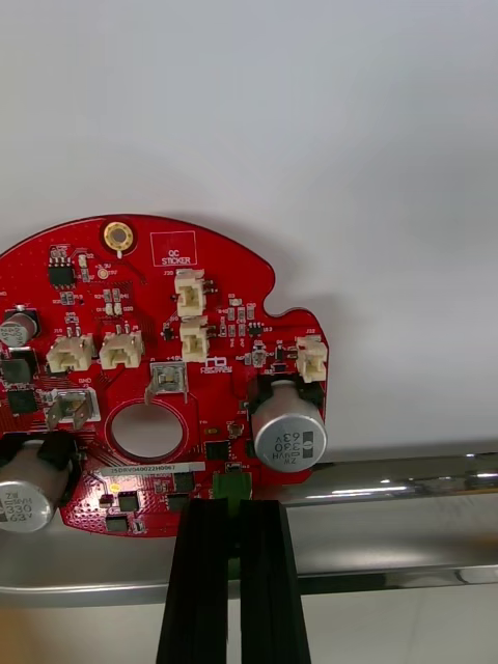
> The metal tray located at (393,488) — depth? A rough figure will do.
14 centimeters.
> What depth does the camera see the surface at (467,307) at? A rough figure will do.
12 centimeters.
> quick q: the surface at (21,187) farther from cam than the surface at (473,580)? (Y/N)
N.
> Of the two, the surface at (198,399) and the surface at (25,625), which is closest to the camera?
The surface at (198,399).
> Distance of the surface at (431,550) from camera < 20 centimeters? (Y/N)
Y.
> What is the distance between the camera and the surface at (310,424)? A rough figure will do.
10 centimeters.
